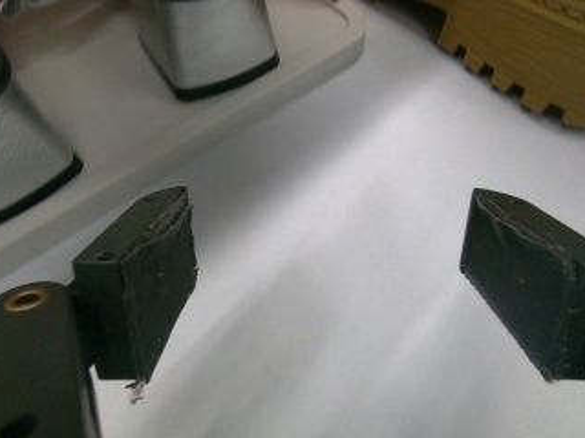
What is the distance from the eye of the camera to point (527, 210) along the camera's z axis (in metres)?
0.089

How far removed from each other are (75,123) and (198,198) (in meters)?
0.063

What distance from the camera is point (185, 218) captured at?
0.097m

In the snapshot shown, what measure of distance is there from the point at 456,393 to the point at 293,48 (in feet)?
0.536

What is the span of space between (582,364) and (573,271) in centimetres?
2.0

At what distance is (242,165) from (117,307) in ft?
0.345

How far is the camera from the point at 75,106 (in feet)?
0.570

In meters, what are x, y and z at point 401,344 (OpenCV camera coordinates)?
(0.037, 0.043, 0.135)

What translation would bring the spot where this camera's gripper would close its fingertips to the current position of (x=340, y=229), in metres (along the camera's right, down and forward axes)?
(0.011, 0.009, 0.048)

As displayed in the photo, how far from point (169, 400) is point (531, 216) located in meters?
0.115

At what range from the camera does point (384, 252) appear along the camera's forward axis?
15.1 cm

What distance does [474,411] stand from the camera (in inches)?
4.92

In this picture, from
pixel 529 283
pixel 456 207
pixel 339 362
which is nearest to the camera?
pixel 529 283

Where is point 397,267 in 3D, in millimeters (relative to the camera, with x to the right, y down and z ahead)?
(40, 18, 148)

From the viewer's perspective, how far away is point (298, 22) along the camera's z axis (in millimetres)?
202

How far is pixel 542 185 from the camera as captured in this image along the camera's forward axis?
16.8cm

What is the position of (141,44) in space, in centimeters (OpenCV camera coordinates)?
(-7.3, -8.5, 19.4)

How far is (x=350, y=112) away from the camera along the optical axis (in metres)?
0.185

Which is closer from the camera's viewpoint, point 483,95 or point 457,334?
point 457,334

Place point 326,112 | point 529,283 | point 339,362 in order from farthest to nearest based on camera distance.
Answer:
point 326,112 → point 339,362 → point 529,283

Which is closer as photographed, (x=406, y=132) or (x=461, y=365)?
(x=461, y=365)

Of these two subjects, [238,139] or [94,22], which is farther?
[94,22]

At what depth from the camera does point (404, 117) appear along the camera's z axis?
0.185 meters

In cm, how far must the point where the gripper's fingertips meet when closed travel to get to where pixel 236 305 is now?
5.5

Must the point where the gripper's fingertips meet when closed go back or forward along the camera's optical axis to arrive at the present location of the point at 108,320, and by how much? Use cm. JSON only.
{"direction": "back", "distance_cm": 3.5}

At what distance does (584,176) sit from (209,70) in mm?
169

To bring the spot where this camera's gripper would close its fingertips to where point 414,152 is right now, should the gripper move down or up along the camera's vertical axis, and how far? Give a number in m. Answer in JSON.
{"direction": "up", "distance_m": 0.025}
